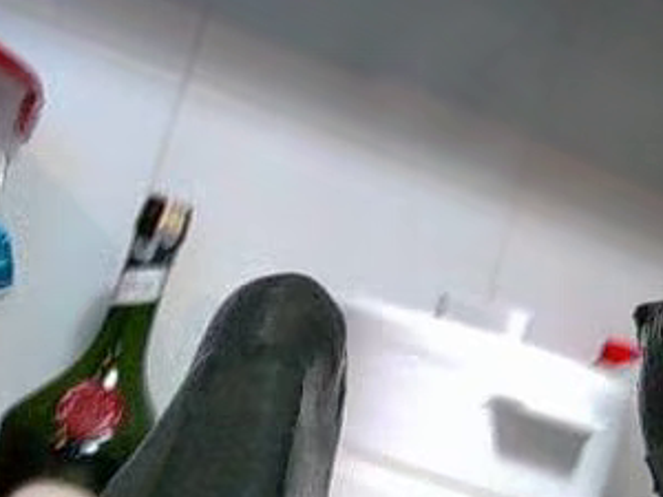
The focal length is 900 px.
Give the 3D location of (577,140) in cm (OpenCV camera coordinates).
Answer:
(21.6, -9.4, 76.0)

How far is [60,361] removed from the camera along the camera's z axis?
61.8 centimetres

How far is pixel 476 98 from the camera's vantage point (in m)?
0.733

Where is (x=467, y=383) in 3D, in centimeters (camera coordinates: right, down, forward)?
(6.9, 6.8, 44.2)

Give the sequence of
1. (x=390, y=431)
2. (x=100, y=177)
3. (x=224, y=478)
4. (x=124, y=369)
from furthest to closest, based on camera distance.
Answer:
1. (x=100, y=177)
2. (x=124, y=369)
3. (x=390, y=431)
4. (x=224, y=478)

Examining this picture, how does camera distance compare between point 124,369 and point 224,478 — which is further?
point 124,369

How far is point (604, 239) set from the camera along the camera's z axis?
2.513 feet

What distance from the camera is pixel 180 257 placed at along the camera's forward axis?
0.646 meters

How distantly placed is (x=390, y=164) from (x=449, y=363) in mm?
289

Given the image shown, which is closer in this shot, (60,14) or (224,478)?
(224,478)

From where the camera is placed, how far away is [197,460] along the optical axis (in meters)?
0.064

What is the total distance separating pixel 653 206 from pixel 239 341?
0.761 m

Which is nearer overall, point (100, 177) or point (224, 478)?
point (224, 478)

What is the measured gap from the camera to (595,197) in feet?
2.508

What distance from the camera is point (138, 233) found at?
557 mm

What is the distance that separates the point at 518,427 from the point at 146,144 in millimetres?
342

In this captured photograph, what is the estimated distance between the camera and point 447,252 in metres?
0.723

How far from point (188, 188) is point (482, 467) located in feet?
1.031

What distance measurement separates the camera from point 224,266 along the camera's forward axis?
0.657 meters

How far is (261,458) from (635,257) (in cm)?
76.3

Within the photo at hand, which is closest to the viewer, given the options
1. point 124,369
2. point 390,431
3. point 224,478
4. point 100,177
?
point 224,478

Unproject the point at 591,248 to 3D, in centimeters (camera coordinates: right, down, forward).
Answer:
(22.8, 0.0, 76.3)
